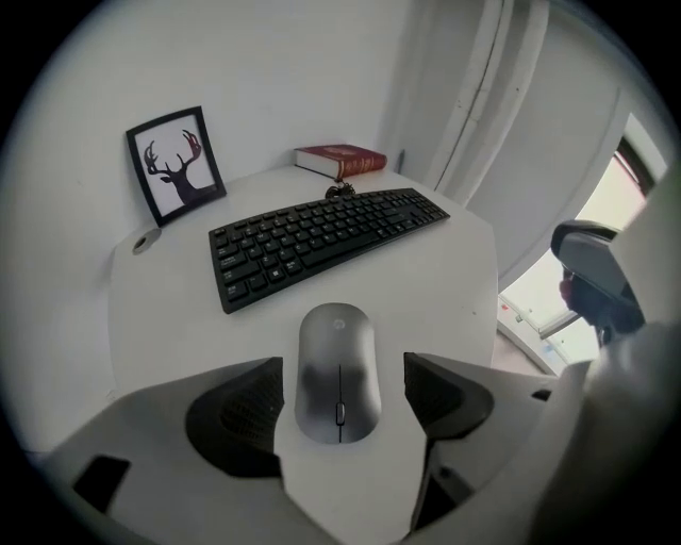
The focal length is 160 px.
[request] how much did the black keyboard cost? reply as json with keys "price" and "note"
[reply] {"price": null, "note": "can't tell the price from the photo"}
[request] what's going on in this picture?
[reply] a gripper is reaching over a white desk with a silver mouse between its jaws, and there's a black keyboard, a red book and a framed deer picture further back.
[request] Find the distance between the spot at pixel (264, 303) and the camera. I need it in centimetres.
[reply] It's 14.6 cm away.
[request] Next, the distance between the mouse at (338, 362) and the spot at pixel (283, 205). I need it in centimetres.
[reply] It comes to 26.2 cm.
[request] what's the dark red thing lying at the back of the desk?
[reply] it's a thick hardcover book.
